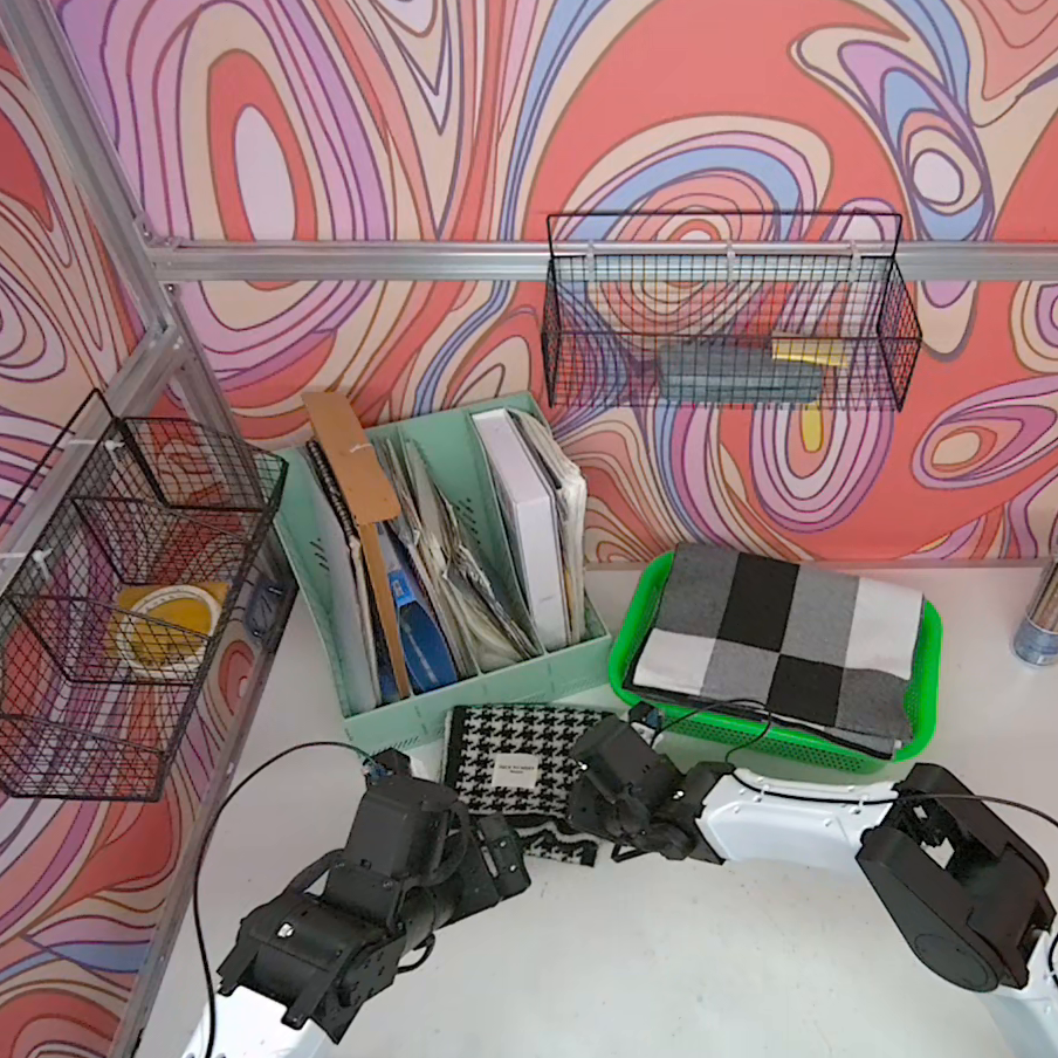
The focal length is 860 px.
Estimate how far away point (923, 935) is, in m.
0.55
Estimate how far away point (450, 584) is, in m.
0.93
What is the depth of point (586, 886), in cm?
92.8
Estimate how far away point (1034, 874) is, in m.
0.57
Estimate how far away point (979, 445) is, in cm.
112.3
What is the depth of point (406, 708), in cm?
97.7
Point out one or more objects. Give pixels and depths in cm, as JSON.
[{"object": "brown cardboard folder", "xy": [375, 506], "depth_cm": 81.2}, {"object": "white binder", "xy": [488, 637], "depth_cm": 105.5}]
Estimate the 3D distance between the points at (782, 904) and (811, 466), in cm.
56.9
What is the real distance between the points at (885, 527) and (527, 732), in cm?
59.6
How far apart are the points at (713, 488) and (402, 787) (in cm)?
70.6
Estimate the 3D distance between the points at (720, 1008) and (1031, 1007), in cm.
35.3
